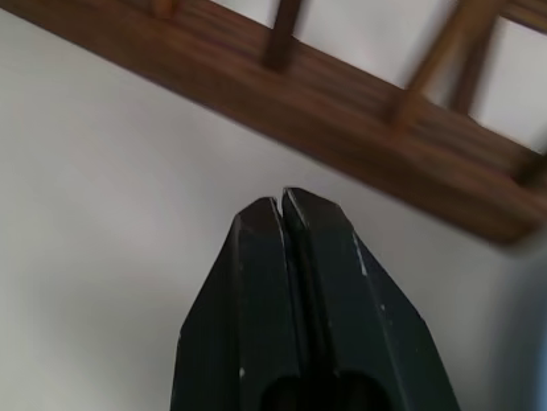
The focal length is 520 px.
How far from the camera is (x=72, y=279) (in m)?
0.130

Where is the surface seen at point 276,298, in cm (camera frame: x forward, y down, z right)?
(6.9, 1.2, 0.0)

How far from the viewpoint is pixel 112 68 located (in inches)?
6.37

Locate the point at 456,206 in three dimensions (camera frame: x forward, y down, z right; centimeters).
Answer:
(15.3, 0.0, 5.2)

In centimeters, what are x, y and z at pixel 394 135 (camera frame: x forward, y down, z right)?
(14.8, -2.0, 3.4)

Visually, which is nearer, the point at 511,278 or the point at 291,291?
the point at 291,291

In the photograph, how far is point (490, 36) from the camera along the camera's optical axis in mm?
200

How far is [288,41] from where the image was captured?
142 mm

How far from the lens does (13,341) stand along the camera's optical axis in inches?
4.79

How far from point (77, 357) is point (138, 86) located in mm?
83

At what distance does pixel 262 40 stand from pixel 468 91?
7.2 cm

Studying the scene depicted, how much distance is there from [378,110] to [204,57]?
0.053 m

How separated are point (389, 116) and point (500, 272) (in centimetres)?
5.5

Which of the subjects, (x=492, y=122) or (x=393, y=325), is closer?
(x=393, y=325)

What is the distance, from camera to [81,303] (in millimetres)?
128

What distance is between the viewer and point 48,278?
0.129m

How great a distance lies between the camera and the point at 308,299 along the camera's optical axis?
7.0cm

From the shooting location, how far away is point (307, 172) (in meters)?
0.159

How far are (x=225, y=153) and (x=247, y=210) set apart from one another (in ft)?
0.229
